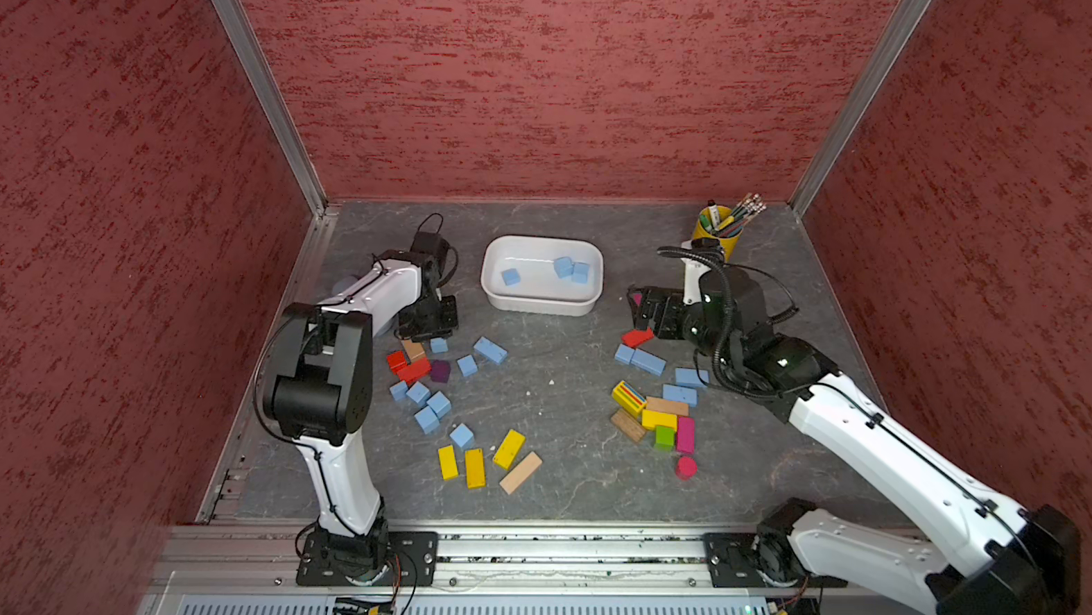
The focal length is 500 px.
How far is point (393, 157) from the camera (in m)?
1.154
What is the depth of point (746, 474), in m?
0.841
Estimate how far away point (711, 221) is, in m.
1.076
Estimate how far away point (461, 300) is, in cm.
106.0
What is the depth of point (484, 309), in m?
1.040
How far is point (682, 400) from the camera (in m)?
0.906
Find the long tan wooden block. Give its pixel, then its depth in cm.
(513, 479), 82.1 cm
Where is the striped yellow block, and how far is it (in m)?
(625, 396), 0.899 m
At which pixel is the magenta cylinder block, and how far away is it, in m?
(686, 468), 0.828 m
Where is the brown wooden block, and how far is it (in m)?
(621, 418), 0.886 m
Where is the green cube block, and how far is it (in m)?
(664, 440), 0.846 m
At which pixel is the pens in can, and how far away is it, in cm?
(729, 224), 101.7 cm
